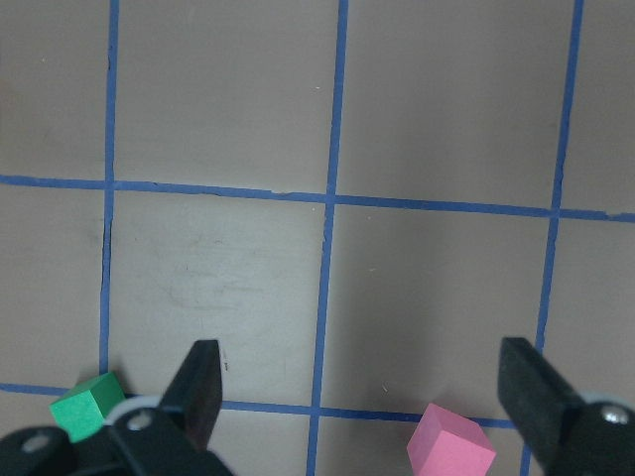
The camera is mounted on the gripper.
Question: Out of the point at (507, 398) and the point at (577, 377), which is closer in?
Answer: The point at (507, 398) is nearer.

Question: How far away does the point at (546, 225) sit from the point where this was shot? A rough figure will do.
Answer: It's 0.49 m away.

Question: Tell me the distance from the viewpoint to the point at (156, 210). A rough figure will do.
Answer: Roughly 0.49 m.

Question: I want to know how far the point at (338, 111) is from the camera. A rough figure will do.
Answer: 0.48 m from the camera.

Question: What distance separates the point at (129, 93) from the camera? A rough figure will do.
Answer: 0.48 m or so.

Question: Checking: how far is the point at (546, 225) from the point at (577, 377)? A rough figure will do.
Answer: approx 0.17 m

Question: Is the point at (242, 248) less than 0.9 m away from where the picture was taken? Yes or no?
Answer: Yes.

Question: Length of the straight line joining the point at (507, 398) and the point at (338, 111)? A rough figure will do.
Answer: I get 0.39 m.

